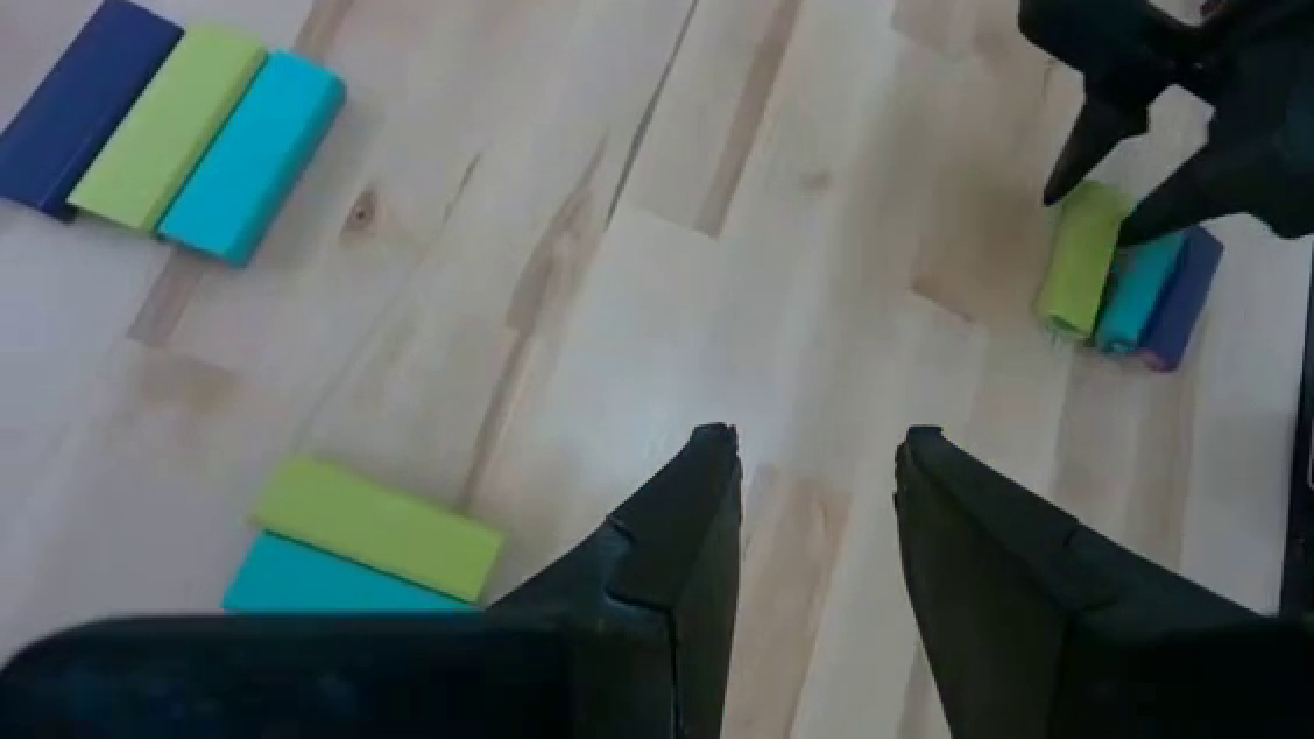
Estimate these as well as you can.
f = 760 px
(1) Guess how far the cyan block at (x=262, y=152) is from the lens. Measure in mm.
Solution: 255
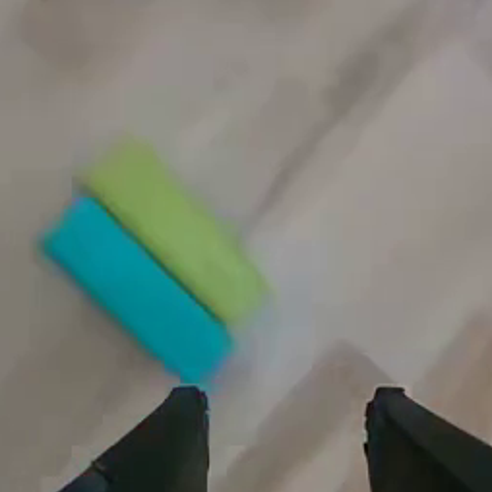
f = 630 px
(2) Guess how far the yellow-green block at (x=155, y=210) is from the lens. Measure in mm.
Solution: 222
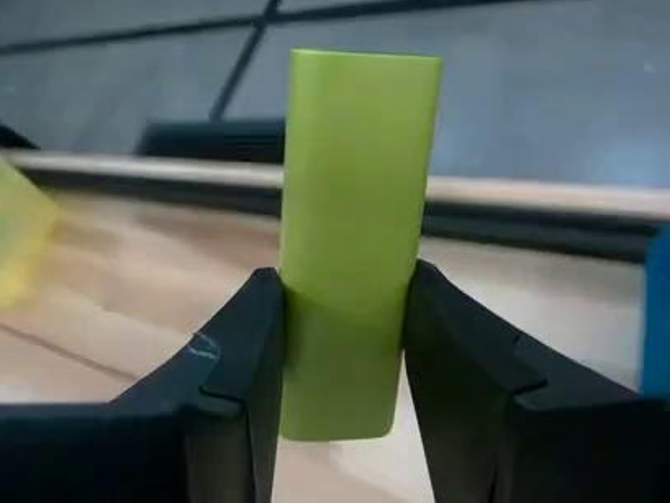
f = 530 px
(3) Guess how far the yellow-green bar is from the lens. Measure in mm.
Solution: 87
